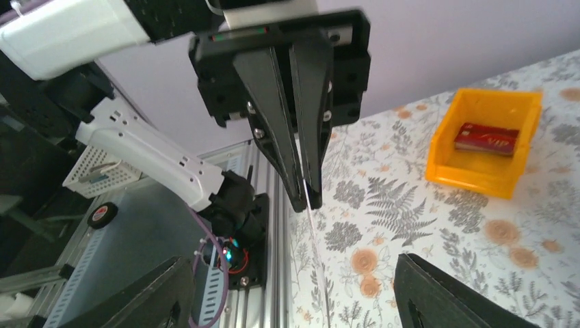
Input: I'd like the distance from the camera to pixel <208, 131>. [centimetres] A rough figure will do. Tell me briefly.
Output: The distance from the camera to pixel <208, 131> is 76 centimetres.
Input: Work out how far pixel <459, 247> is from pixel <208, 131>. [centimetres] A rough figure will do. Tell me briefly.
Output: A straight line from pixel <459, 247> to pixel <208, 131> would be 61 centimetres long.
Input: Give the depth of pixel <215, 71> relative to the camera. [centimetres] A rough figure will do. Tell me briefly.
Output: The distance from the camera to pixel <215, 71> is 16 centimetres.
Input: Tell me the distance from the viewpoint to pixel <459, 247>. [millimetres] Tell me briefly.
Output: Measured from the camera, pixel <459, 247> is 415 millimetres away.
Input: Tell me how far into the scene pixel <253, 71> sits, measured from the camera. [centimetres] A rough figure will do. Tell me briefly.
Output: Relative to the camera, pixel <253, 71> sits at a depth of 14 centimetres.
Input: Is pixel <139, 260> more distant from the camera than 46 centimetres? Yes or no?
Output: yes
